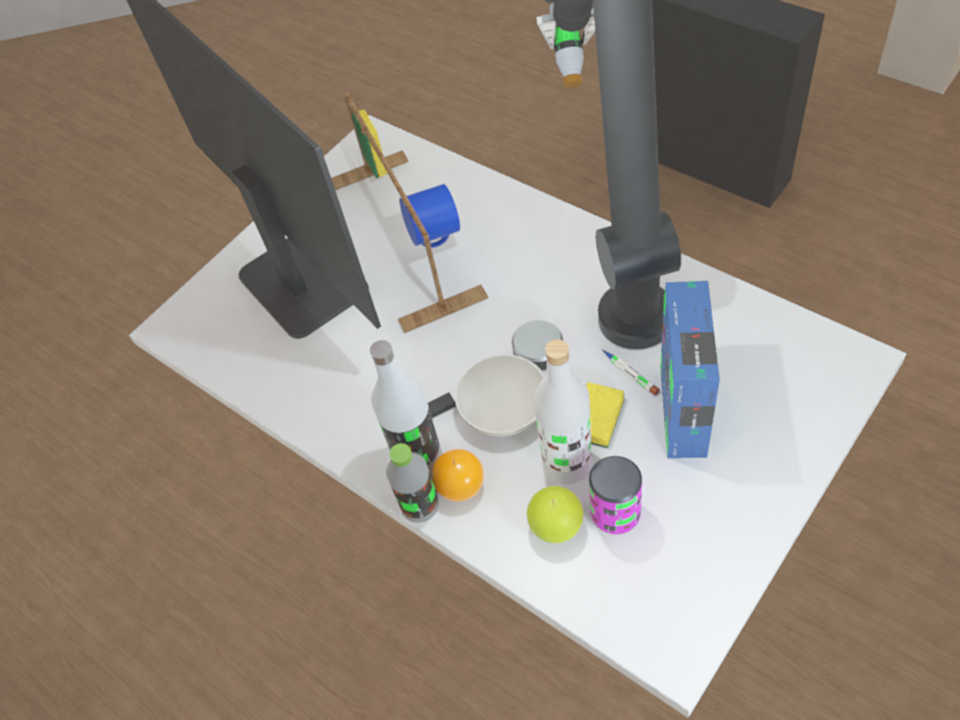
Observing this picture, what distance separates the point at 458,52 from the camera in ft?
11.685

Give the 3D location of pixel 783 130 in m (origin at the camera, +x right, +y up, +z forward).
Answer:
(0.859, 0.649, 2.679)

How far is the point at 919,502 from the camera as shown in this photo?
2.336 m

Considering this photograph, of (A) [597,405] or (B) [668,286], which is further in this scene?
(A) [597,405]

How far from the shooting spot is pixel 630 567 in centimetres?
134.8

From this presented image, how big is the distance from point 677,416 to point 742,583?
0.247m

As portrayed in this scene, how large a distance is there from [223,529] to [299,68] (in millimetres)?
1913

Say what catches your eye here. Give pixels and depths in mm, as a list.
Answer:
- box [688, 369]: 1271 mm
- can [535, 341]: 1551 mm

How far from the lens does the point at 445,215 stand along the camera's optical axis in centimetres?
158.1

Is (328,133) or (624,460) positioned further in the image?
(328,133)

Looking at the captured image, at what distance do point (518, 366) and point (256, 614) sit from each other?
1.223 meters

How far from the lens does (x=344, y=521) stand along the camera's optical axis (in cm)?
249.3

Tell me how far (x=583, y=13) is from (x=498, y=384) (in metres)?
0.579

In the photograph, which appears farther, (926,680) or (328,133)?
(328,133)

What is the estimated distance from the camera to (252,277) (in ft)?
5.712

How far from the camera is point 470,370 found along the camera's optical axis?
1517 millimetres

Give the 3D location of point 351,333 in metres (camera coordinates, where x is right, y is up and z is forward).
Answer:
(-0.224, 0.046, 1.651)

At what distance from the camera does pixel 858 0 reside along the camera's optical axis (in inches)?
136.20
